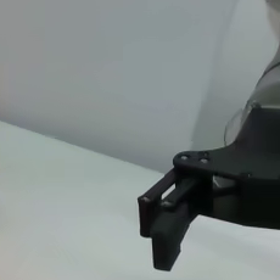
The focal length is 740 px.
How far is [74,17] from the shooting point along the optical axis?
84.8 cm

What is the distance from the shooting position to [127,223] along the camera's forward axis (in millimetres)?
636

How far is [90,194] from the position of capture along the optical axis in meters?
0.685

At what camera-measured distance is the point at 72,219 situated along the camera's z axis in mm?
606

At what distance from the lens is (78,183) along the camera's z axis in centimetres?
70.8

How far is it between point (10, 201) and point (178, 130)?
12.24 inches

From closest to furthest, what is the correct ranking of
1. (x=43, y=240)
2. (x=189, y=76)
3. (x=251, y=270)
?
(x=43, y=240), (x=251, y=270), (x=189, y=76)

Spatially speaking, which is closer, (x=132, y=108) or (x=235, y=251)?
(x=235, y=251)

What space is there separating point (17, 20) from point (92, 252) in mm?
392

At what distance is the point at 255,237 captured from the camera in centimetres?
70.1

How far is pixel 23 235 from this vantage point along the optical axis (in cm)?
54.1

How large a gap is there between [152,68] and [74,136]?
12.2 centimetres

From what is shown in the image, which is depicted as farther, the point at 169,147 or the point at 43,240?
the point at 169,147

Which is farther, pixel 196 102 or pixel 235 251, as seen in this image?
pixel 196 102

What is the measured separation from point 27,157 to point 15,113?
0.151m

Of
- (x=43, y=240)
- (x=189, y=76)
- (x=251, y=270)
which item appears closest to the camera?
(x=43, y=240)

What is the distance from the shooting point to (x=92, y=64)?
0.859 m

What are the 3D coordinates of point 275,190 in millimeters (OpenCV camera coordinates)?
(61, 23, 353)

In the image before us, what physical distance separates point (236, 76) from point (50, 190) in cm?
185.0

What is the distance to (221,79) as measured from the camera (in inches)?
96.73

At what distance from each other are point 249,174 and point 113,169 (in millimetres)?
436

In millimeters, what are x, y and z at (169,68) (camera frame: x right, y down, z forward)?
(34, -81, 854)

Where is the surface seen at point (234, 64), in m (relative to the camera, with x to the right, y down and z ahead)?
(0.299, -0.241, 2.443)
